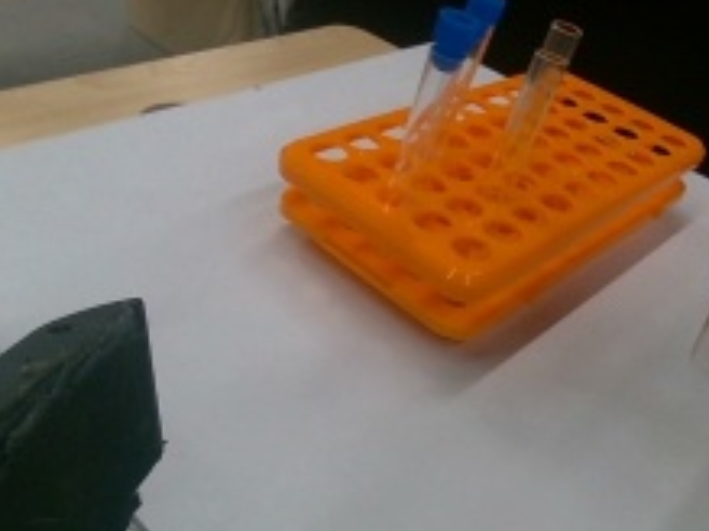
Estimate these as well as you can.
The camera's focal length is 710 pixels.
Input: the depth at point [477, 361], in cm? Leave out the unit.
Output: 30.9
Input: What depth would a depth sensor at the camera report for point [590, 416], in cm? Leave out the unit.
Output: 29.1
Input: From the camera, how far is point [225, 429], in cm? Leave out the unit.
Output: 26.3
